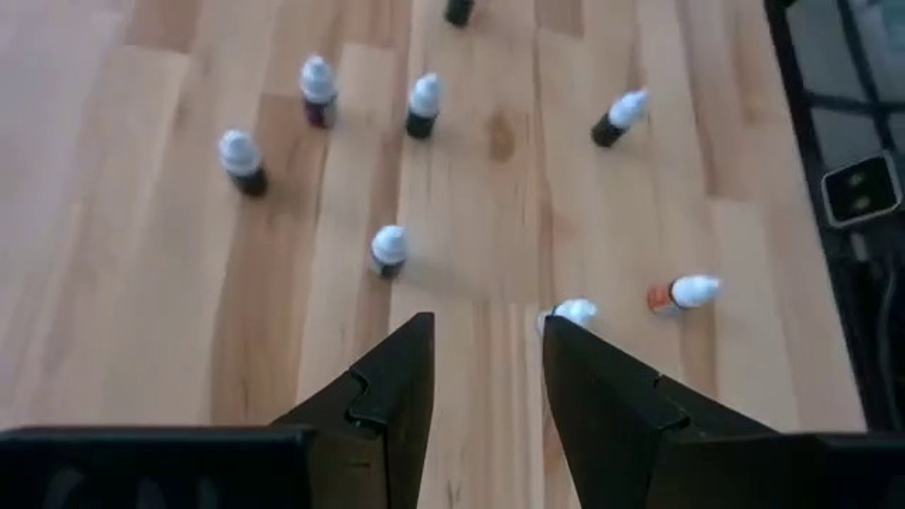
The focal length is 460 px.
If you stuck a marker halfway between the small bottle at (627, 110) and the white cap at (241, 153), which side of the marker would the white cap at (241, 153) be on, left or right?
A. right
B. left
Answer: B
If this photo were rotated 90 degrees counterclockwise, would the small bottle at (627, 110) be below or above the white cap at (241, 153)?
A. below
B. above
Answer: B
